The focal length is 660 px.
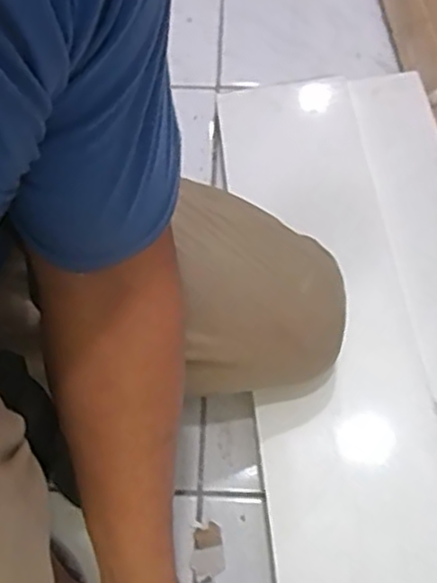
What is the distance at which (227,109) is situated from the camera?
90.4 cm

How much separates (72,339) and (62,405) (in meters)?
0.047

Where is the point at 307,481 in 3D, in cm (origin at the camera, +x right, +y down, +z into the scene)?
(8.3, 18.1, 60.6)

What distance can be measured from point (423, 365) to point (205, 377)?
9.62 inches

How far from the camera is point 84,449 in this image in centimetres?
42.6

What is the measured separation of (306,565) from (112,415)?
0.267 meters

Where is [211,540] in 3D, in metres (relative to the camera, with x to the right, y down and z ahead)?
(-0.006, 0.237, 0.606)

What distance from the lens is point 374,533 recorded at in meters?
0.576

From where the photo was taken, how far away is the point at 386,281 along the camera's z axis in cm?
72.8

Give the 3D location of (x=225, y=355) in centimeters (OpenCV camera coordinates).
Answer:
(0.6, 5.7, 55.2)

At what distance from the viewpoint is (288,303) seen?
57.0 cm

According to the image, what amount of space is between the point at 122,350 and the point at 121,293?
35 millimetres

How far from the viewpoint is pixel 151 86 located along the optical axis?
29.5cm

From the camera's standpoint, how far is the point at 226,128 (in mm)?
899

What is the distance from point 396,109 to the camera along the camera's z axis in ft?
2.836

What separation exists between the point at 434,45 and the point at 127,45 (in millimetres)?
764

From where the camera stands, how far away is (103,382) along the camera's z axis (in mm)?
410

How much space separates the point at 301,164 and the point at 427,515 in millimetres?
452
